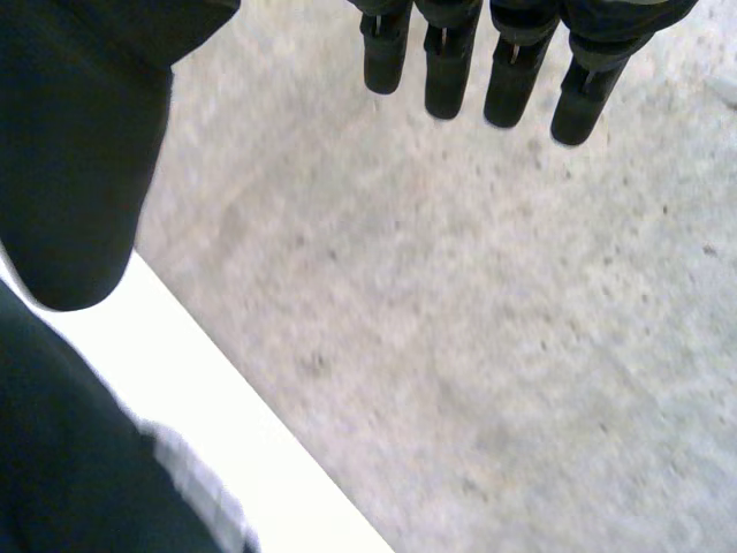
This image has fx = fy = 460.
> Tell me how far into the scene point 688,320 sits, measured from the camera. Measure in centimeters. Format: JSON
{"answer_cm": 45.0}
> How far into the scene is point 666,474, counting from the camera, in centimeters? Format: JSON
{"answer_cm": 44.9}
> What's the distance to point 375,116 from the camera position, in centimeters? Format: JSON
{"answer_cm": 50.4}
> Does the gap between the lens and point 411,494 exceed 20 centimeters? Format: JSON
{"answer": true}
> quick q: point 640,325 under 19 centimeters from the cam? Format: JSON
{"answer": false}
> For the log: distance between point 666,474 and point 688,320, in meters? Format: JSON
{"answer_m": 0.155}
